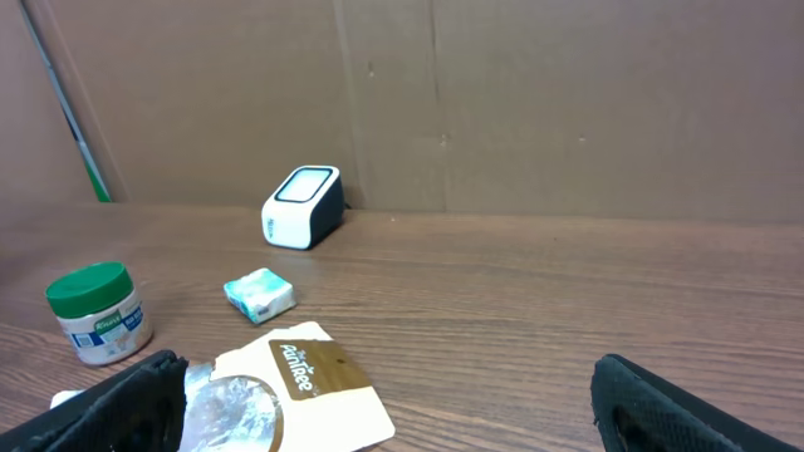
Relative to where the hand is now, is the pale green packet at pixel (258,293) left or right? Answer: Left.
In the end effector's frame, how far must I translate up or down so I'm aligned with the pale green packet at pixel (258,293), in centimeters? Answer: Down by 17.9 centimeters.
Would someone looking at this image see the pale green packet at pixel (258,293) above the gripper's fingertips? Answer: Yes.
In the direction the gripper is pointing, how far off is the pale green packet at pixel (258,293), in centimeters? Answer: 29.6 centimeters.
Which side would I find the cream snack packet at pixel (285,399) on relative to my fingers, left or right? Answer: Left.
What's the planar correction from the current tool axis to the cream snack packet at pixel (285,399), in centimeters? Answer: Left by 8.1 centimeters, down by 16.3 centimeters.
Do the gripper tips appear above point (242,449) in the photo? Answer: Yes.
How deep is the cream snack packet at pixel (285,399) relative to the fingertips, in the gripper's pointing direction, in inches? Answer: 5.5 inches.
